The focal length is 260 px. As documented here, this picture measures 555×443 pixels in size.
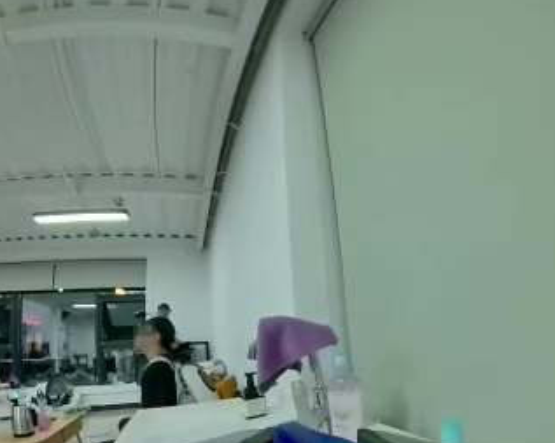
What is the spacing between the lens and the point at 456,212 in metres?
0.486

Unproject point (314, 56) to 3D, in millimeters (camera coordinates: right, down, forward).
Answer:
(164, -869, 1351)

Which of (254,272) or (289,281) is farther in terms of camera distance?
(254,272)

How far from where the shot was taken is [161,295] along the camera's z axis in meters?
3.906

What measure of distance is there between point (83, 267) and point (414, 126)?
4.869 m

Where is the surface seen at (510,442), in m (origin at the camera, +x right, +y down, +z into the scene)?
(0.410, 0.365, 0.244)

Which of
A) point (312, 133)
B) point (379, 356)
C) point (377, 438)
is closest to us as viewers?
point (377, 438)

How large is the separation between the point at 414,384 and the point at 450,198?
0.446 metres

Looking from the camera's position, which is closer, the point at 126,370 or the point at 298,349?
the point at 298,349

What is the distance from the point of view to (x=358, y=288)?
0.768 meters

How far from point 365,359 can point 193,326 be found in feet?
12.100

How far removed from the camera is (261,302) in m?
1.143

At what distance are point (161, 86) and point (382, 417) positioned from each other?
2.525m

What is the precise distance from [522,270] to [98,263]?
497.7cm

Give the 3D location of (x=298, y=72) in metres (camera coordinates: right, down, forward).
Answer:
(0.082, -0.717, 1.260)

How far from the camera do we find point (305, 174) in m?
1.009

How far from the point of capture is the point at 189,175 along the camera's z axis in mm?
3215

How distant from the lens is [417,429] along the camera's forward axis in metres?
0.441

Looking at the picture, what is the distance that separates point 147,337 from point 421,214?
1.661 m

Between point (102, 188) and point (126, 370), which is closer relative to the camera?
point (102, 188)

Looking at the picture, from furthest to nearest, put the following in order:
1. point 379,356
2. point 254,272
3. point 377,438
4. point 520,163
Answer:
point 254,272 > point 379,356 > point 520,163 > point 377,438

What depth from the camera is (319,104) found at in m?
1.201

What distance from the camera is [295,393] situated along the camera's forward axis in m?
0.406
